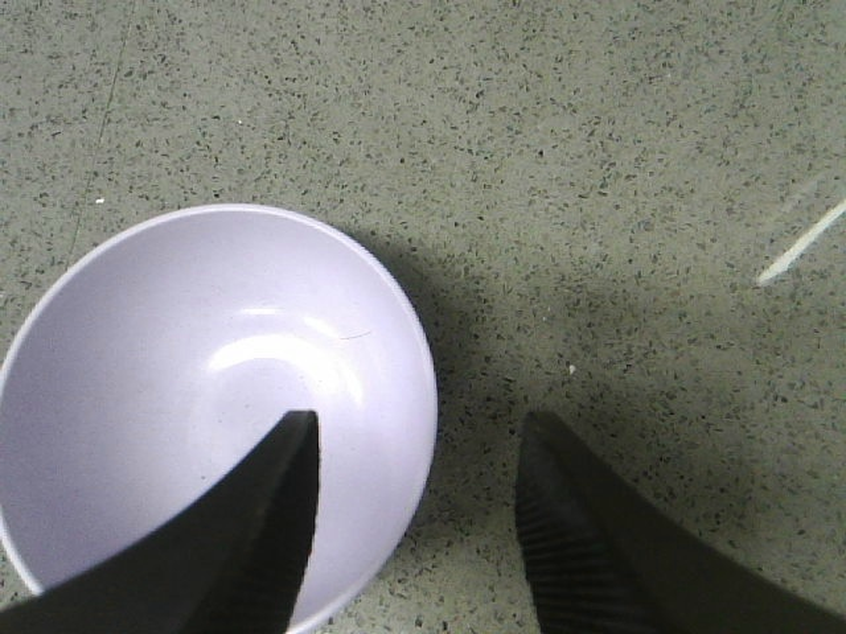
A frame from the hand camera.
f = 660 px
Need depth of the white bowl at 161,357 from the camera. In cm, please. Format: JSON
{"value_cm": 24.1}
